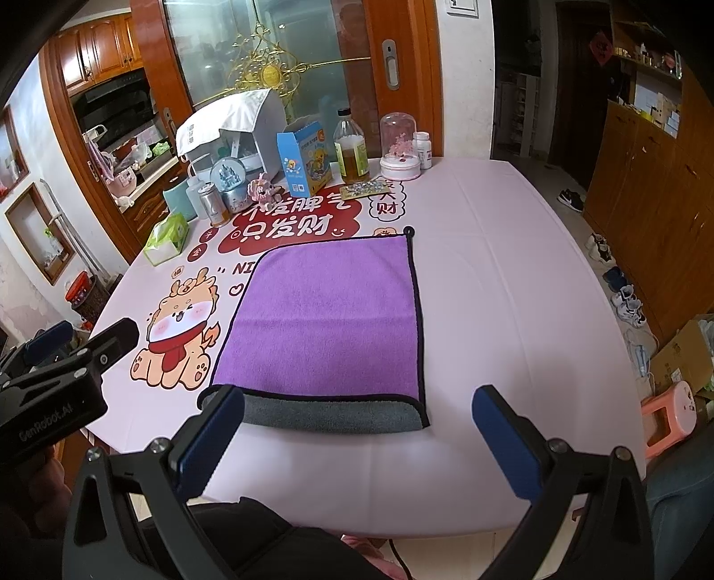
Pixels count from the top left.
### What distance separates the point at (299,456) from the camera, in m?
0.279 m.

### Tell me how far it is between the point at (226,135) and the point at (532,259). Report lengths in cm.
78.7 cm.

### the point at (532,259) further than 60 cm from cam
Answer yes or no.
No.

